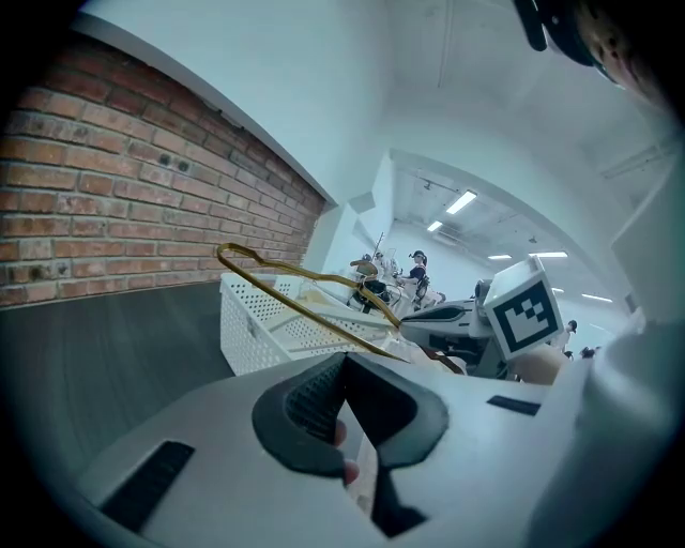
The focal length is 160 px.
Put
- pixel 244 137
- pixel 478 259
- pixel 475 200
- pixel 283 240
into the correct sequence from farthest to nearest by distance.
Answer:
pixel 478 259 > pixel 475 200 > pixel 283 240 > pixel 244 137

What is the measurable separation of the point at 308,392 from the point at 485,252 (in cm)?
668.1

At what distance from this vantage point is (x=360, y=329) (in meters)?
0.41

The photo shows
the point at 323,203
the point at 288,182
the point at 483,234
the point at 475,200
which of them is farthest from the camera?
the point at 483,234

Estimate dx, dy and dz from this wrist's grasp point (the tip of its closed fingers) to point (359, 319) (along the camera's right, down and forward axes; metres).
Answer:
(0.029, 0.058, 0.267)

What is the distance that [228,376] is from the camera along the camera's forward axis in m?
0.29

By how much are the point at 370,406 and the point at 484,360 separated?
0.463 feet

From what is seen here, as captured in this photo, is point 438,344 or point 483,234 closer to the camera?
point 438,344

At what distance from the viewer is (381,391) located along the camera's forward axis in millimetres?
71

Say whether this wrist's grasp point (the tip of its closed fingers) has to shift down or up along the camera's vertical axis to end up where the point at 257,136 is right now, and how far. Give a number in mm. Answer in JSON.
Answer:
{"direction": "up", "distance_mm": 609}

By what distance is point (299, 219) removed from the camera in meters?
1.12

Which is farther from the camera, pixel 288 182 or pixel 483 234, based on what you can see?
pixel 483 234

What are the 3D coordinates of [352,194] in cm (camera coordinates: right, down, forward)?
(7.7, -65.8, 126.8)

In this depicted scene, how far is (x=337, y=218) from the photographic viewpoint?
4.370 ft

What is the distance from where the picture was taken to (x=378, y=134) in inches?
47.31

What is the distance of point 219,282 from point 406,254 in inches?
213.43

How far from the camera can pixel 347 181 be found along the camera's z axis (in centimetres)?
125.1

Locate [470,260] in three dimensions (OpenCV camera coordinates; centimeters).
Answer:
(435.8, -42.9, 472.5)

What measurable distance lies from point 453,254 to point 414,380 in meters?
6.13

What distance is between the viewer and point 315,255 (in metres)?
1.40

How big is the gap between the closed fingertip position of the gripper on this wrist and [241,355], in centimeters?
29.5

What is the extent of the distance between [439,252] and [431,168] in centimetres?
447.7

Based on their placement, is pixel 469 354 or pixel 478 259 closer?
pixel 469 354

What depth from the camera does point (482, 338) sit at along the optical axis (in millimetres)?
127

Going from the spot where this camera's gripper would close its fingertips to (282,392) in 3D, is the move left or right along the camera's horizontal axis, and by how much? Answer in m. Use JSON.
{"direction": "left", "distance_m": 0.035}

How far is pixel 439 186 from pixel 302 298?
3849 mm

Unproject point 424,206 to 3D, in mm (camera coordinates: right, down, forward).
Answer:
(2359, -1961, 4242)
